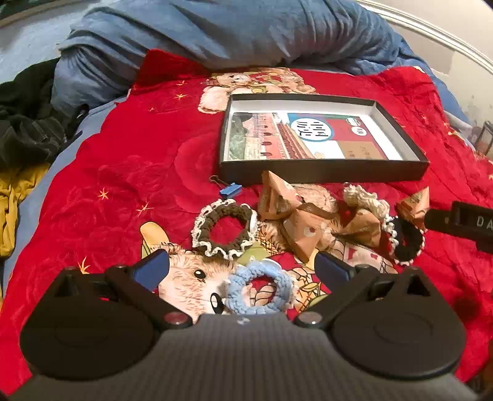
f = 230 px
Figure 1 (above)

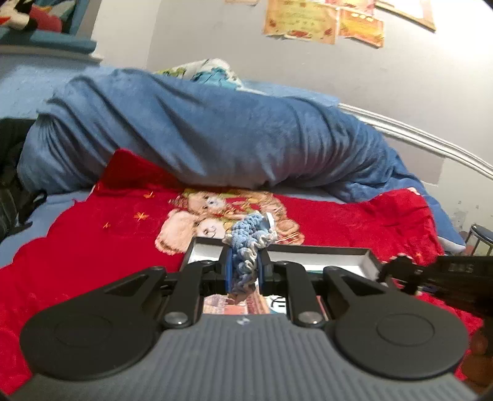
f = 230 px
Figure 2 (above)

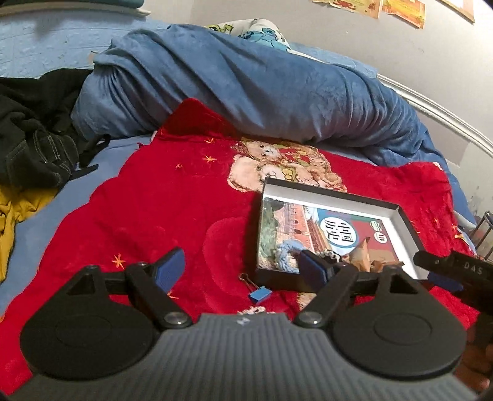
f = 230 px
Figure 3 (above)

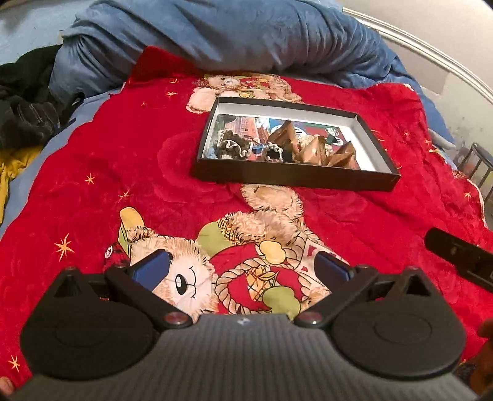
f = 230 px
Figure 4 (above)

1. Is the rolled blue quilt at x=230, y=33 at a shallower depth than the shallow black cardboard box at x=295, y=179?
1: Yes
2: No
2: No
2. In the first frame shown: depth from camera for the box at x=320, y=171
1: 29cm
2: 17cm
1: 29cm
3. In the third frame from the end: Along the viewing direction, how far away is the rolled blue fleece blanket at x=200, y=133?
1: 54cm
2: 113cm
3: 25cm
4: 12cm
1: 54cm
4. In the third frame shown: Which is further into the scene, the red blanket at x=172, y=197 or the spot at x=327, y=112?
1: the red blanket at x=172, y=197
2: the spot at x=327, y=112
2: the spot at x=327, y=112
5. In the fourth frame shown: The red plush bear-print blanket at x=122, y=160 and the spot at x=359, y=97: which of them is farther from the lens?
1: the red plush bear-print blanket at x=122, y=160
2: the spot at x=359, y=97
2: the spot at x=359, y=97
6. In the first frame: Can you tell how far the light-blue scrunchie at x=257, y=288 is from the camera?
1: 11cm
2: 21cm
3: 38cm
2: 21cm
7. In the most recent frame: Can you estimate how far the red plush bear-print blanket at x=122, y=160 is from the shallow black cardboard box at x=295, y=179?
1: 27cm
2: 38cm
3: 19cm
1: 27cm
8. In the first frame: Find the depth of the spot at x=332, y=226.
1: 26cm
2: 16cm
1: 26cm
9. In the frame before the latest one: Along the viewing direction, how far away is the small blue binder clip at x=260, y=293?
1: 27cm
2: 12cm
1: 27cm
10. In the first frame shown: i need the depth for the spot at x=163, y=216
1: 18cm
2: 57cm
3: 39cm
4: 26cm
4: 26cm
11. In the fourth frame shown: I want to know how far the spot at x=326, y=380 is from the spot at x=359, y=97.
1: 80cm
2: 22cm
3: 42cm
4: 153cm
1: 80cm
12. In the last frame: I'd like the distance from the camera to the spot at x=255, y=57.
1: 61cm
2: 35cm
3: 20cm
1: 61cm
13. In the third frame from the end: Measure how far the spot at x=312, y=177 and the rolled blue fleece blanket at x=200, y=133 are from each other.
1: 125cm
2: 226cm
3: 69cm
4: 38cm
4: 38cm
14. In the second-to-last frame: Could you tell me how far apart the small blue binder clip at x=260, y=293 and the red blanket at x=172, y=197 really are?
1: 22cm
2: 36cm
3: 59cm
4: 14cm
1: 22cm
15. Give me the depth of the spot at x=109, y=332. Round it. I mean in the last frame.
5cm
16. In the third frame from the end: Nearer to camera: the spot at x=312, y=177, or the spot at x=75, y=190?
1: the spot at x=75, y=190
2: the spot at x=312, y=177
1: the spot at x=75, y=190
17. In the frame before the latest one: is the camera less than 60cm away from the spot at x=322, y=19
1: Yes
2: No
2: No
